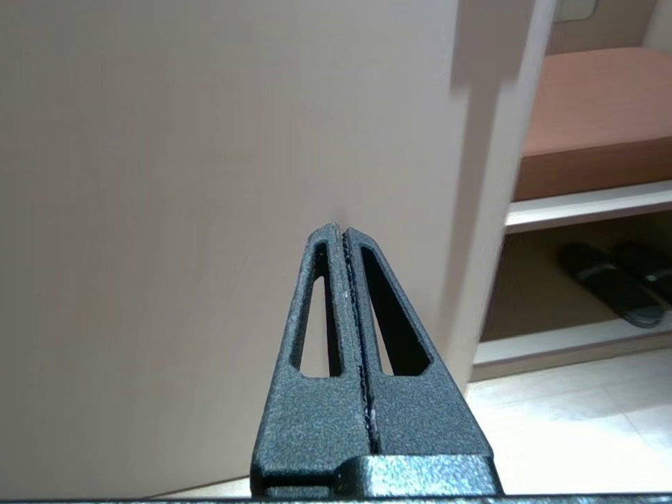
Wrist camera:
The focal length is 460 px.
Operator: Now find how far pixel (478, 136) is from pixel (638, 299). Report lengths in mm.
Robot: 770 millimeters
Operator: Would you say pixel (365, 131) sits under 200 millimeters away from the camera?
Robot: no
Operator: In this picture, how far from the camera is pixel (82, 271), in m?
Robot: 0.497 meters
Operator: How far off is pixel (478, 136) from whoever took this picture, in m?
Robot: 0.520 meters
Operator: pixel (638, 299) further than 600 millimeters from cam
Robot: yes
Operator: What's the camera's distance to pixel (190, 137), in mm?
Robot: 441 millimeters
